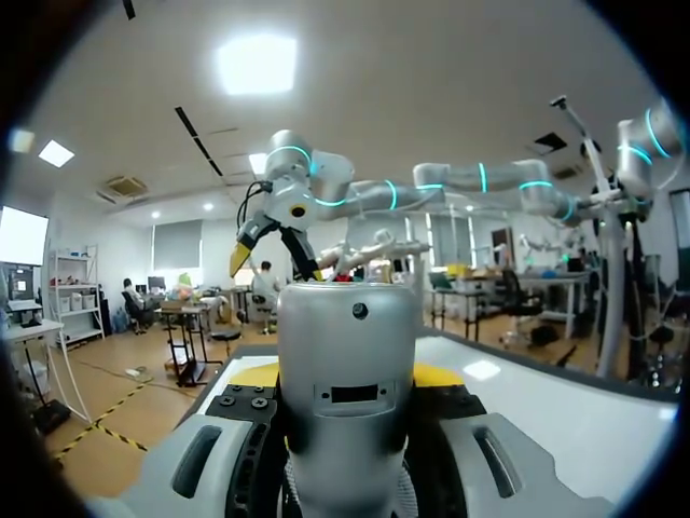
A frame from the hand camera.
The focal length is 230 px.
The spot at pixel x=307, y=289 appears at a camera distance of 7 cm.
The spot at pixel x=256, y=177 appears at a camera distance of 334 cm.
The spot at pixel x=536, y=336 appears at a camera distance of 203 cm.
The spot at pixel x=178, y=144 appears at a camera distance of 187 cm.
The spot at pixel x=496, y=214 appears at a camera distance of 501 cm.
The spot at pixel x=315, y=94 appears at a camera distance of 169 cm.
